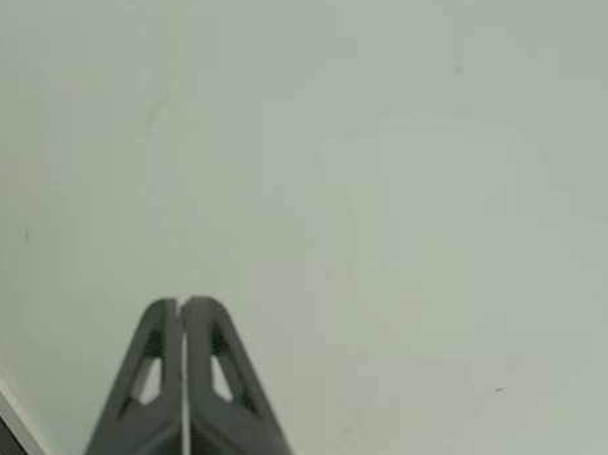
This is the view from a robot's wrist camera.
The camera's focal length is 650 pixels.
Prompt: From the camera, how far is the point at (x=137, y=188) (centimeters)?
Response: 58.7 centimeters

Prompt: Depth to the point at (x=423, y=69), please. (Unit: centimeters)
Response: 55.5 centimeters

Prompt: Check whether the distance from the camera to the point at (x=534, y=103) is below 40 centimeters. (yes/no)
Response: no

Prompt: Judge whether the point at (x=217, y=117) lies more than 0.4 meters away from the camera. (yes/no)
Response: yes

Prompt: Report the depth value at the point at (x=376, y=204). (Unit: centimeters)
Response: 61.1 centimeters

